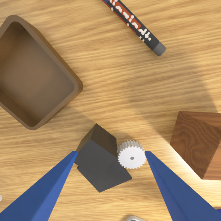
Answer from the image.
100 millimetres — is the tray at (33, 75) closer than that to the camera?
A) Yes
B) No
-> B
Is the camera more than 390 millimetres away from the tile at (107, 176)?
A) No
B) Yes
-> A
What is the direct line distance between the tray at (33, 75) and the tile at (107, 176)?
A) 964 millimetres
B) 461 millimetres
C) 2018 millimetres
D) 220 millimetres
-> D
